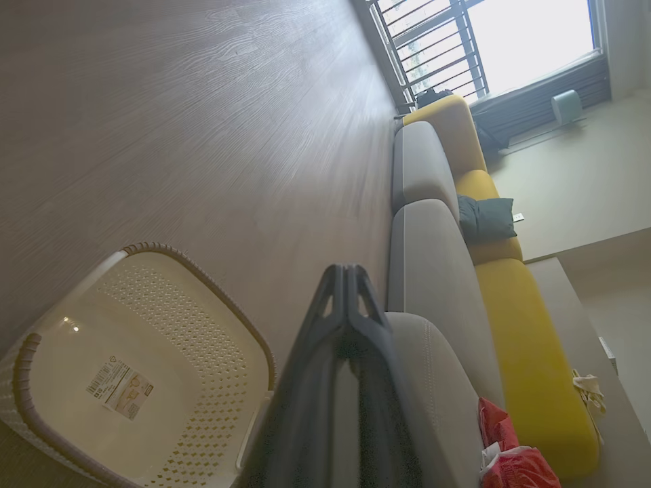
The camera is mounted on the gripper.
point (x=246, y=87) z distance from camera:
0.972m
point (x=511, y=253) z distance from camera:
1.858m
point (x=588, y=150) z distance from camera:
2.391m
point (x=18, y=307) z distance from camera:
0.404m
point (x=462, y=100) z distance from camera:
2.536m
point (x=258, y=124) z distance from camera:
0.969m
